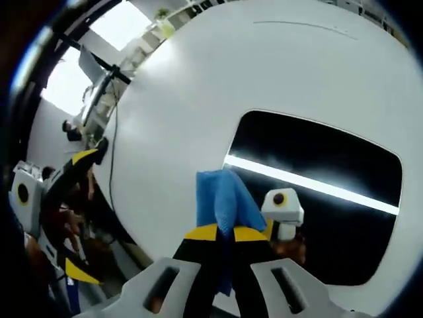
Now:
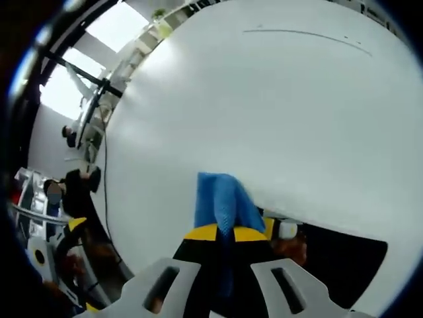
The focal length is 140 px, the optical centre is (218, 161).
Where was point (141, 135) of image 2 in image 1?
[161, 93]
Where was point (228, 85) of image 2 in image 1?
[244, 51]
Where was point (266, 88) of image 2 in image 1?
[274, 52]
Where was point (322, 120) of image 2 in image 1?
[317, 67]
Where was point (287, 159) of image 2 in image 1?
[297, 87]
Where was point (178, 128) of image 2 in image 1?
[202, 79]
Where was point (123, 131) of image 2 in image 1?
[139, 98]
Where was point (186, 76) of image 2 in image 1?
[205, 50]
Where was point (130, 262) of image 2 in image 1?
[132, 225]
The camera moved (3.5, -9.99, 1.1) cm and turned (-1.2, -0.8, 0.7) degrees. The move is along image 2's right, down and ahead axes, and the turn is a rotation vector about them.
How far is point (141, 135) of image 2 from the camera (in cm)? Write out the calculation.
Match in image 1: (161, 93)
Lens distortion: too large to triangulate
Depth by eye ≈ 25.1 cm
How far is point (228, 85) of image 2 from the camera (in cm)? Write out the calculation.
Match in image 1: (244, 51)
Lens distortion: too large to triangulate
Depth by eye ≈ 18.3 cm
